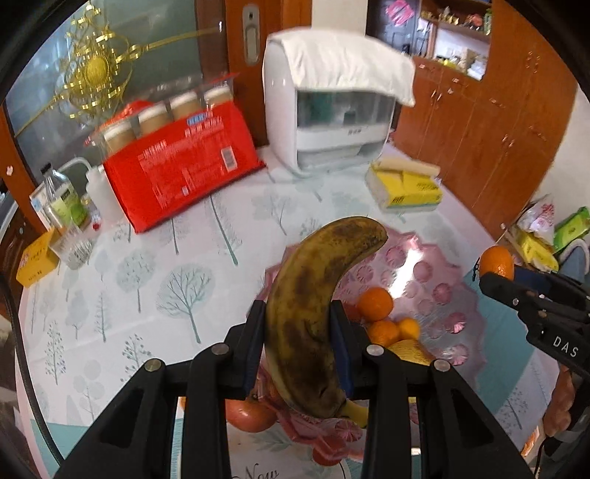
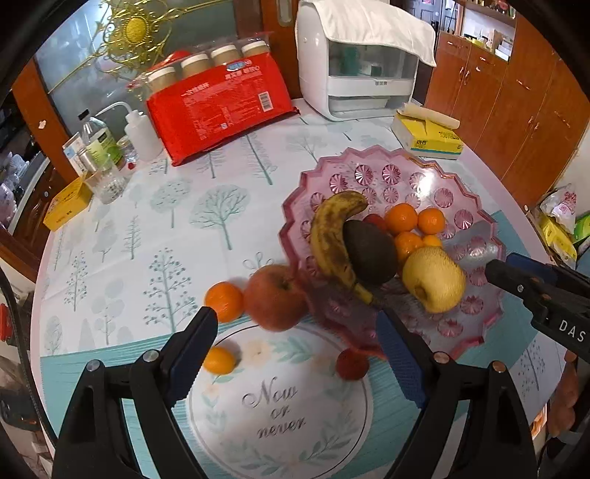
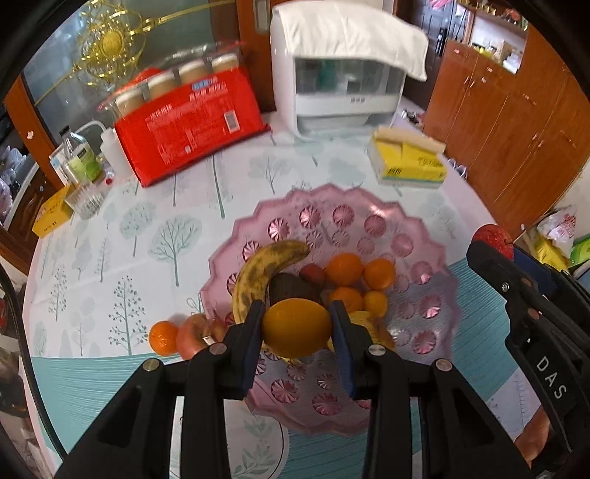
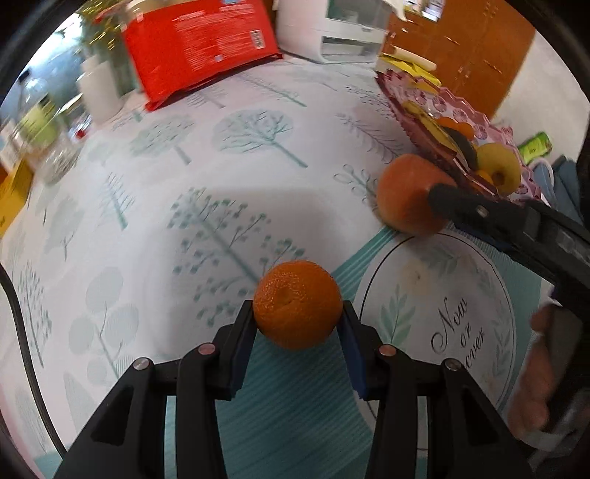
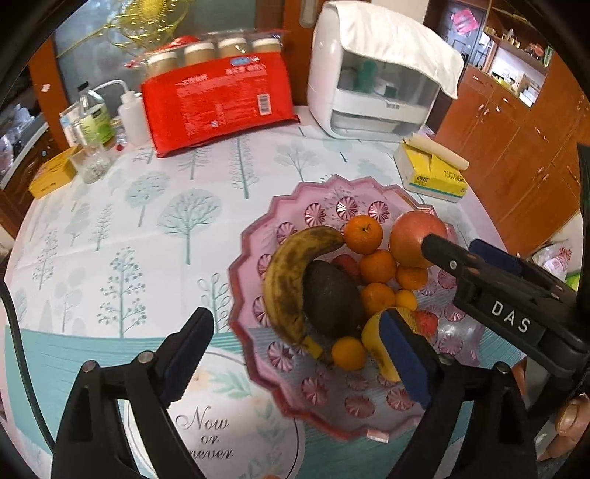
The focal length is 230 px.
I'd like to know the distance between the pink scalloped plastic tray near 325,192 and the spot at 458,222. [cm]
The straight-line distance between the pink scalloped plastic tray near 325,192 and the spot at 458,222 is 28.6 centimeters.
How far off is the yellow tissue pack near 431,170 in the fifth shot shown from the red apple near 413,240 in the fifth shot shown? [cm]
The distance from the red apple near 413,240 in the fifth shot shown to the yellow tissue pack near 431,170 in the fifth shot shown is 20.9 centimeters.
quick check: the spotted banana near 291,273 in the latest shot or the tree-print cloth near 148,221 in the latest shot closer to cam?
Comparing the spotted banana near 291,273 in the latest shot and the tree-print cloth near 148,221 in the latest shot, the smaller distance from the camera belongs to the spotted banana.
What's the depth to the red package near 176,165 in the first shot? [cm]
The red package near 176,165 in the first shot appears at a camera distance of 33.1 centimeters.
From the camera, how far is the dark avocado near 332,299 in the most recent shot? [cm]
The dark avocado near 332,299 in the most recent shot lies at roughly 19.8 centimeters from the camera.
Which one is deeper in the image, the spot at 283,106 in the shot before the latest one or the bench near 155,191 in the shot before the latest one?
From the camera's viewpoint, the farther of the bench near 155,191 in the shot before the latest one and the spot at 283,106 in the shot before the latest one is the spot at 283,106 in the shot before the latest one.
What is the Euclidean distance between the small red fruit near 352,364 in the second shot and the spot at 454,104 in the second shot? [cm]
The estimated distance from the spot at 454,104 in the second shot to the small red fruit near 352,364 in the second shot is 216.2 centimeters.
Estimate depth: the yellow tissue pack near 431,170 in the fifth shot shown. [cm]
The distance from the camera to the yellow tissue pack near 431,170 in the fifth shot shown is 32.5 centimeters.
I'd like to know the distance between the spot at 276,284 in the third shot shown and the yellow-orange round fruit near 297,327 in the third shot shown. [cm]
A string stretched from the spot at 276,284 in the third shot shown to the yellow-orange round fruit near 297,327 in the third shot shown would measure 13.6 centimeters.
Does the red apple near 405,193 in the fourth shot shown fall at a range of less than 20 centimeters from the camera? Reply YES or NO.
YES
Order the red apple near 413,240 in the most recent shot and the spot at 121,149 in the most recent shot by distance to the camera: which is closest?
In the depth comparison of the red apple near 413,240 in the most recent shot and the spot at 121,149 in the most recent shot, the closer one is the red apple near 413,240 in the most recent shot.
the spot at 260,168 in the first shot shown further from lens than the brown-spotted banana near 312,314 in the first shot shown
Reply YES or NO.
YES
